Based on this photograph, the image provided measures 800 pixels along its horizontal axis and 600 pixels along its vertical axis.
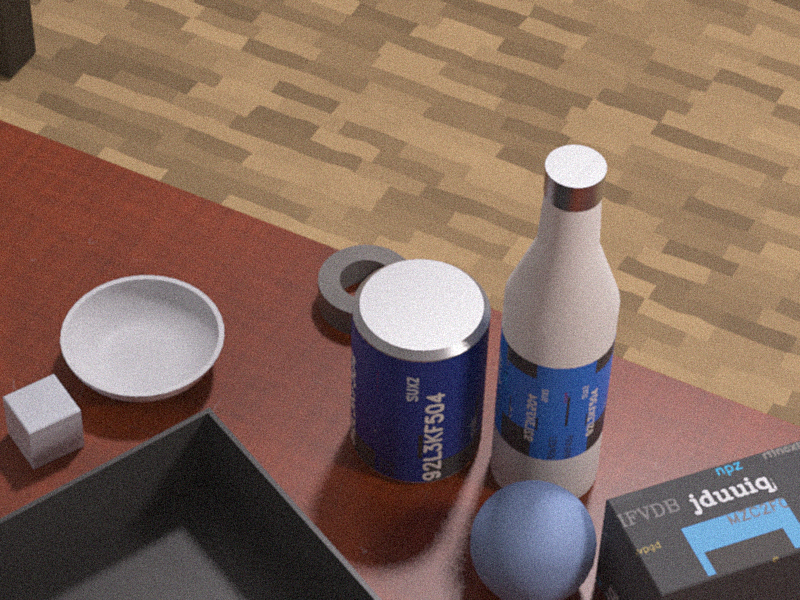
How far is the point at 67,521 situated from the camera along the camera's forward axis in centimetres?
124.3

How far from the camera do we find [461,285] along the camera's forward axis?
1.265 metres

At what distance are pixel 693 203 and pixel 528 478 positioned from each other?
1190mm

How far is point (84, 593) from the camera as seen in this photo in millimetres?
1253

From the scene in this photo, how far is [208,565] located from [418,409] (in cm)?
14.1

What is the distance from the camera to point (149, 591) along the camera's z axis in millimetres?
1255

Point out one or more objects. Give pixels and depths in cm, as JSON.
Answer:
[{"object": "ball", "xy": [533, 542], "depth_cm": 121.1}, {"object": "cube", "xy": [43, 421], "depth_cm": 129.6}]

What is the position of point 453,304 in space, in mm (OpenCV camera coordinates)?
(28, 2, 1256)

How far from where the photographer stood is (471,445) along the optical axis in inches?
51.51

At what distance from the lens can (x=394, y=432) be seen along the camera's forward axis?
127.9cm

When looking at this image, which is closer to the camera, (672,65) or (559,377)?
(559,377)

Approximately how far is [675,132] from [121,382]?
126.5 cm

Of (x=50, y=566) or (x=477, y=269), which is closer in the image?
(x=50, y=566)

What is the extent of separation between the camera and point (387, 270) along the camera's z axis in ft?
4.172

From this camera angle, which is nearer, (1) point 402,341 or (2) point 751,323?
(1) point 402,341

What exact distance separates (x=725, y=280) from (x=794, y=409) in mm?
176

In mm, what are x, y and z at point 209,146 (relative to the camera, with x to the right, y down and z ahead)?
(-200, -161, 2481)

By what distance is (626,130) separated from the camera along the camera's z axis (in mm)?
2513
